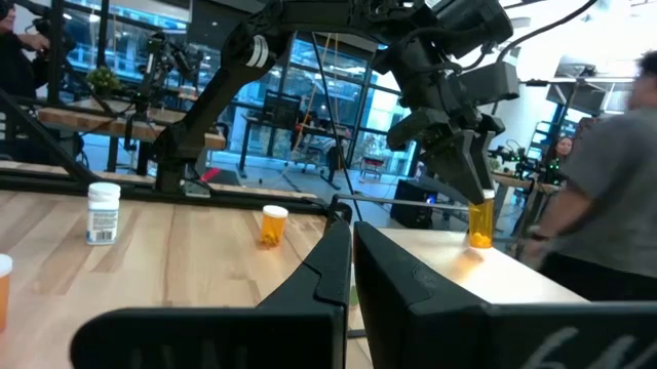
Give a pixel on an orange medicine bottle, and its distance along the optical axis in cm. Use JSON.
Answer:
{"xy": [478, 226], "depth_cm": 35.4}

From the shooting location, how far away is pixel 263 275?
503 mm

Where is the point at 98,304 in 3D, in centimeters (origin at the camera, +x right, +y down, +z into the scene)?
(-25.2, 13.2, 36.5)

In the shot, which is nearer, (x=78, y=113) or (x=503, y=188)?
(x=78, y=113)

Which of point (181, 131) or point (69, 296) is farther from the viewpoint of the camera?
point (181, 131)

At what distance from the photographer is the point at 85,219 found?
0.546 metres

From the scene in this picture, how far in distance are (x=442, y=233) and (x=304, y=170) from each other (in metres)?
4.113

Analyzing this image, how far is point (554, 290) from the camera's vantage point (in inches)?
12.02

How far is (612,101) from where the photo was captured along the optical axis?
13.548 ft

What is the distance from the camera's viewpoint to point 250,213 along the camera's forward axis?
29.42 inches

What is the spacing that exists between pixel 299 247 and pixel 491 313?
601 mm

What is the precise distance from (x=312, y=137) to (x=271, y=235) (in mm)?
3874

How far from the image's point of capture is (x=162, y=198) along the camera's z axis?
0.691m

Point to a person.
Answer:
[606, 195]

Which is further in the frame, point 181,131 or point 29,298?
point 181,131

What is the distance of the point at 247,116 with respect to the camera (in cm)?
418.4

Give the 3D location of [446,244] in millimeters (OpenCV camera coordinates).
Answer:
(129, 64, 360)

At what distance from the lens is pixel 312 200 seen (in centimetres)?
89.3

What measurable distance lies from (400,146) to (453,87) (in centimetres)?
9.6
